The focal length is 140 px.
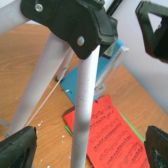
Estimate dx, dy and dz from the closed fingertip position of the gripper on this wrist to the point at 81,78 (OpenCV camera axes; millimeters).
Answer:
(-6, -39, 0)

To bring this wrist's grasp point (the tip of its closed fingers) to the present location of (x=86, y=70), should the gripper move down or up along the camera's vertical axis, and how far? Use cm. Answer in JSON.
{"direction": "up", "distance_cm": 4.4}

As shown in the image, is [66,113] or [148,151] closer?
[148,151]

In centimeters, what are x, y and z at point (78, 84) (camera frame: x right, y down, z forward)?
(-0.4, 0.0, 9.8)

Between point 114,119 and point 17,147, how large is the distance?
0.393m

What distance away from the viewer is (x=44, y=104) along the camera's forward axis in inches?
13.35

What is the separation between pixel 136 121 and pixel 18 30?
1.706 ft

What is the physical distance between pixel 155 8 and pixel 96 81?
8.23 inches

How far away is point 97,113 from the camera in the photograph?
0.391 m

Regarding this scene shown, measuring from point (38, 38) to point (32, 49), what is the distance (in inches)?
2.85

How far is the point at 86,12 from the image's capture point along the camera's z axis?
0.080m

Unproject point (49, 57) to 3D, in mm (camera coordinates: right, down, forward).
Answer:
(-29, -22, 117)

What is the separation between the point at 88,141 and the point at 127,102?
27.1 cm

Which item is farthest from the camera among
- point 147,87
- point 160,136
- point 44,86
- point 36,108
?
point 147,87

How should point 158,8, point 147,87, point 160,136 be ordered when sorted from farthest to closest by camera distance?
point 147,87 > point 158,8 > point 160,136

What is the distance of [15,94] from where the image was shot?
1.034 feet

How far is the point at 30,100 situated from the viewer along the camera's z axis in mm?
148

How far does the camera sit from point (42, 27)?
554 mm

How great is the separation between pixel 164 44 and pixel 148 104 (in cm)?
48.3

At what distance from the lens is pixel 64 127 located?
32.9 cm

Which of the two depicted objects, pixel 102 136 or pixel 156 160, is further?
pixel 102 136

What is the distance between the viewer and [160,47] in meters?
0.193

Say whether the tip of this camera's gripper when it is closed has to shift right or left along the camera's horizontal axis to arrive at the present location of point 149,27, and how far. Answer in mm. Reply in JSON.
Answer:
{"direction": "right", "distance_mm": 79}

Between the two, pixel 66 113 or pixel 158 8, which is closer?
pixel 158 8

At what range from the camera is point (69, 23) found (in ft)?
0.290

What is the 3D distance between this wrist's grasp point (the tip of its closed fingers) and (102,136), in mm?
291

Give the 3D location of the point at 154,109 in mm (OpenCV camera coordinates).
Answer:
(329, 119, 621)
